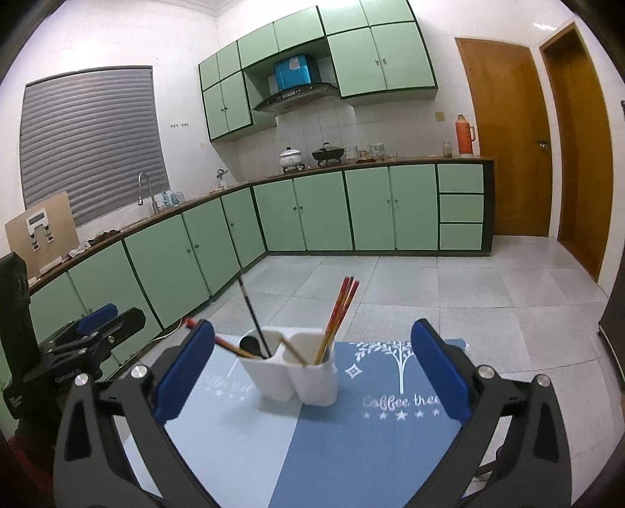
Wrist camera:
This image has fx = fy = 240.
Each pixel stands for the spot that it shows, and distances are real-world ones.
Compute the norm of the vector from the point at (159, 185) to the point at (443, 273). Round it. Tell me briefly.
About 2.5 meters apart.
Which lies at a shorter distance from the camera: the point at (443, 273) or the point at (402, 131)? Tell me briefly.
Closer: the point at (443, 273)
Less than 0.9 meters from the camera: is that where the point at (277, 323) is?
no
Farther one, the point at (320, 86) or the point at (270, 397)? Tell me briefly.
The point at (320, 86) is further.
Out of the point at (159, 185) and the point at (406, 306), which one is the farther away? Tell me briefly.
It's the point at (159, 185).
